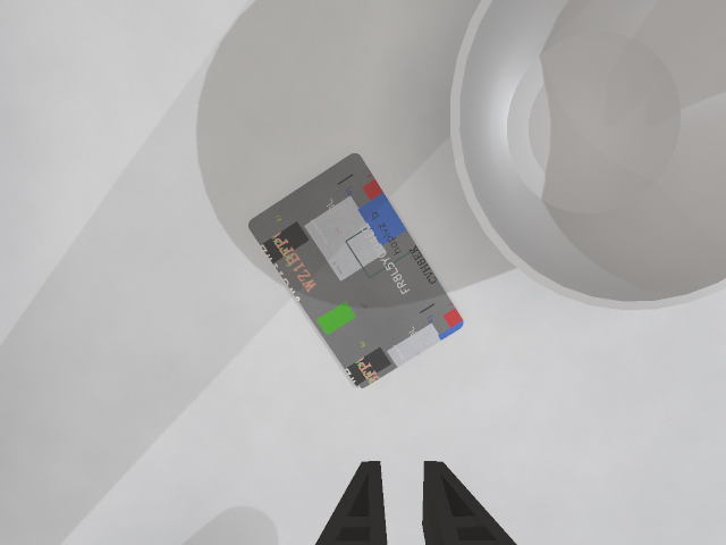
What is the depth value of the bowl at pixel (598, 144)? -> 0.200 m
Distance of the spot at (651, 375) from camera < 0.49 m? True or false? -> True
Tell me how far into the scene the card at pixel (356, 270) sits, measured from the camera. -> 0.209 m
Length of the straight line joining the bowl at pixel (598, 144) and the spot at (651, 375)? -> 0.104 m
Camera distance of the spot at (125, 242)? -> 0.206 m
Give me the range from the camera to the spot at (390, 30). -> 0.195 m
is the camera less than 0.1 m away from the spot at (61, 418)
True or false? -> False
